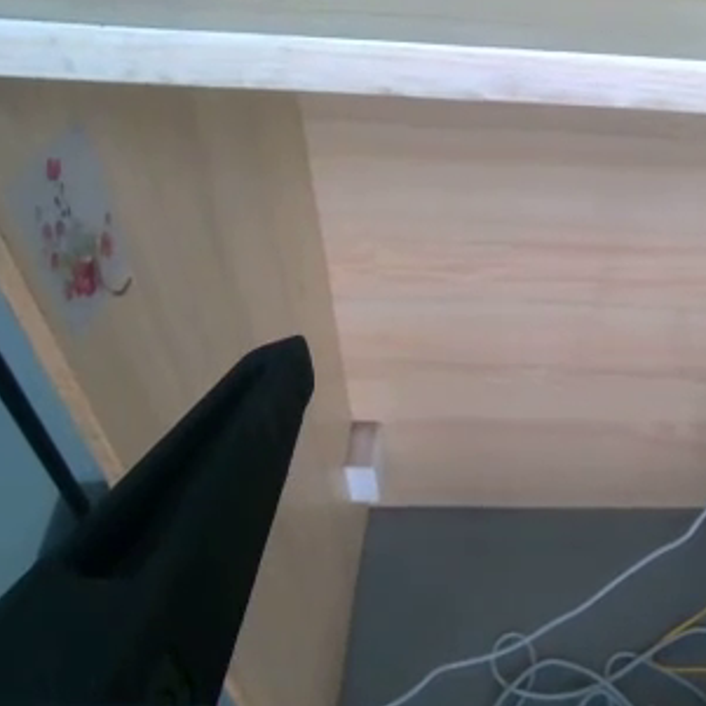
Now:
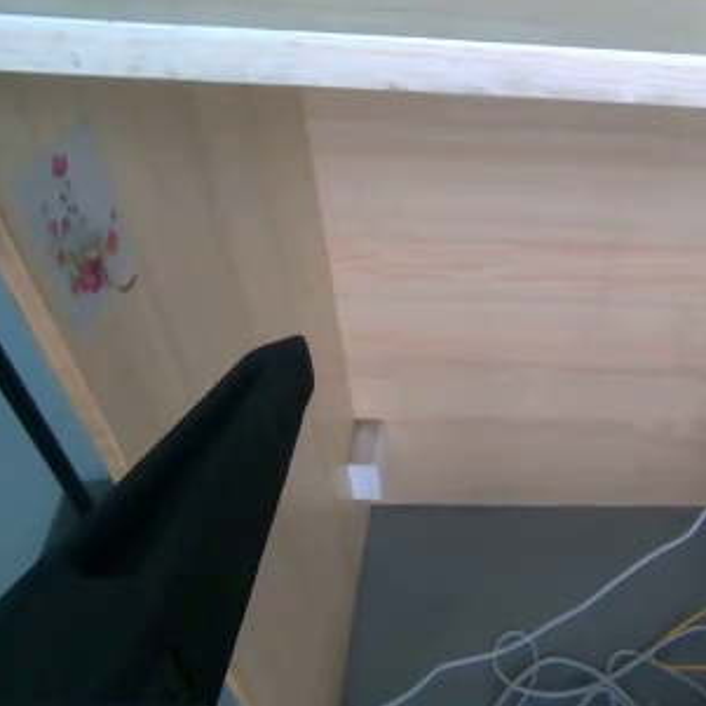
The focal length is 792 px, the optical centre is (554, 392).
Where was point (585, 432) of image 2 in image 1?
[583, 434]
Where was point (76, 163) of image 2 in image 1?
[70, 166]
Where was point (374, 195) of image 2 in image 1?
[371, 197]
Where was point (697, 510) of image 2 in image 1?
[695, 512]
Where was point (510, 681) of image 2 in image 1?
[507, 683]
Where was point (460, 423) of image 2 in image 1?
[458, 425]
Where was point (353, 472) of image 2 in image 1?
[350, 474]
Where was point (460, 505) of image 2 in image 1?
[458, 507]
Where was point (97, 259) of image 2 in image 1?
[91, 262]
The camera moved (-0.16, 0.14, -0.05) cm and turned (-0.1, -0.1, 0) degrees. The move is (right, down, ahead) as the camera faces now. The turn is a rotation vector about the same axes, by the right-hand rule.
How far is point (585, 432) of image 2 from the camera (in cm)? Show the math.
Same point in image 1: (583, 434)
Lens distortion: small
With the camera's turn undone = (583, 434) rotated by (0.1, 0.1, 0) degrees = (584, 433)
Disparity in x = 584 - 585 = -1 px, too small to triangulate
Estimated depth ≈ 111.4 cm
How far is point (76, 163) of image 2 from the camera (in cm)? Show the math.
Same point in image 1: (70, 166)
Lens distortion: small
With the camera's turn undone = (70, 166) rotated by (0.1, 0.1, 0) degrees = (72, 165)
Disparity in x = 72 - 76 = -4 px, too small to triangulate
Estimated depth ≈ 34.8 cm
